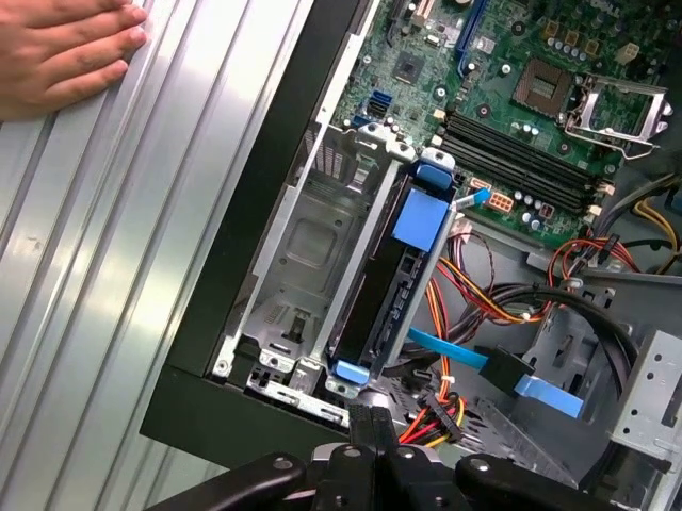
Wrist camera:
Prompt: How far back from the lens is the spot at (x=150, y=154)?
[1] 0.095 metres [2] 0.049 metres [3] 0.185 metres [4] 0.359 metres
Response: [4] 0.359 metres

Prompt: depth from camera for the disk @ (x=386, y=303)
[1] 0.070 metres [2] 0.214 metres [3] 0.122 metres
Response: [2] 0.214 metres

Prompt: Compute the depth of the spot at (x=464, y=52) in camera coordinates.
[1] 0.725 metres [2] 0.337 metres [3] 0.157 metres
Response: [2] 0.337 metres

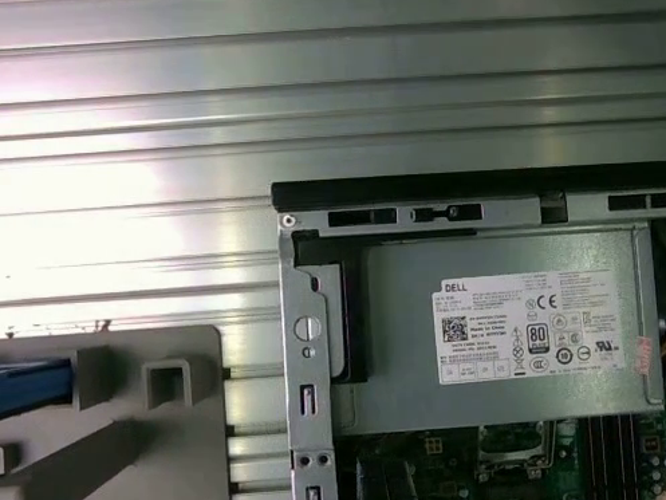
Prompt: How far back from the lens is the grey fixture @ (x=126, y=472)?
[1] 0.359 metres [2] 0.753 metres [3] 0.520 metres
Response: [1] 0.359 metres

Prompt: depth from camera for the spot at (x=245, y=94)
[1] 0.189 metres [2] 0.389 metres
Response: [2] 0.389 metres

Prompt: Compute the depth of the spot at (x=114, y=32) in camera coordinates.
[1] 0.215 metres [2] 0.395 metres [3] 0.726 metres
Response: [2] 0.395 metres

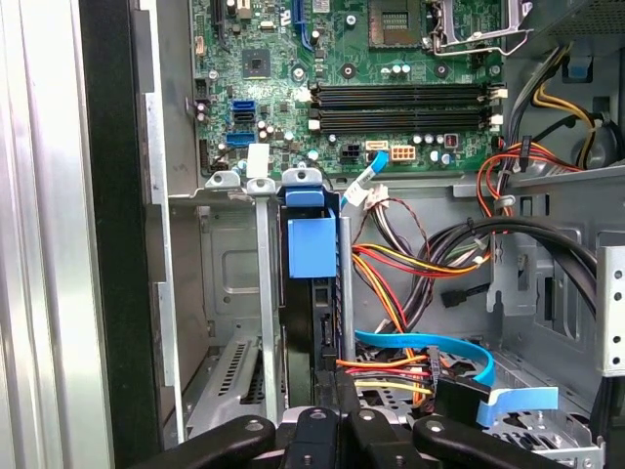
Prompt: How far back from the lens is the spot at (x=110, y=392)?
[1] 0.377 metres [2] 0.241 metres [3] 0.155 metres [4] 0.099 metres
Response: [3] 0.155 metres

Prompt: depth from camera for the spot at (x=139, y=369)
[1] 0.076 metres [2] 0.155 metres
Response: [2] 0.155 metres

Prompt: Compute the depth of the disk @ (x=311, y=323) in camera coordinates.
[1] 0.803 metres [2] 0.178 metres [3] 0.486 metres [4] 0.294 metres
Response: [2] 0.178 metres

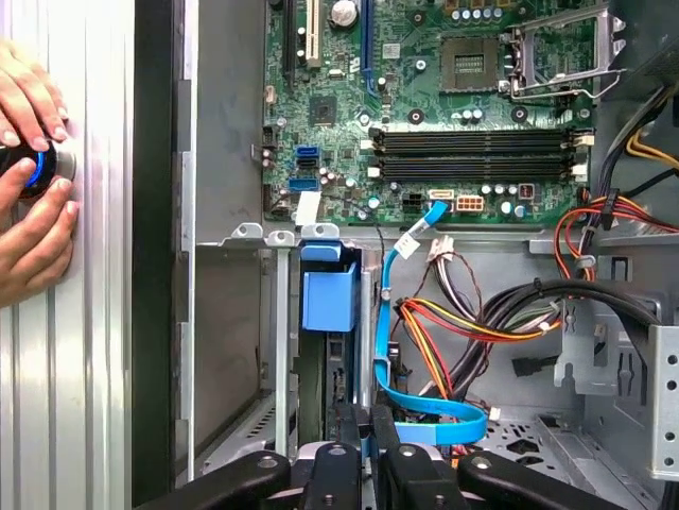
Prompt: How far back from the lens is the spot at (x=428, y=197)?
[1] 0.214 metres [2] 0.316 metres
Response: [2] 0.316 metres

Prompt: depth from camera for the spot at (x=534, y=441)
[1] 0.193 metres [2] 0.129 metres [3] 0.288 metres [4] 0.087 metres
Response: [3] 0.288 metres

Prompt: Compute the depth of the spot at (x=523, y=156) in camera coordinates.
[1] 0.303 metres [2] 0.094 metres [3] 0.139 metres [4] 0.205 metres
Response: [1] 0.303 metres

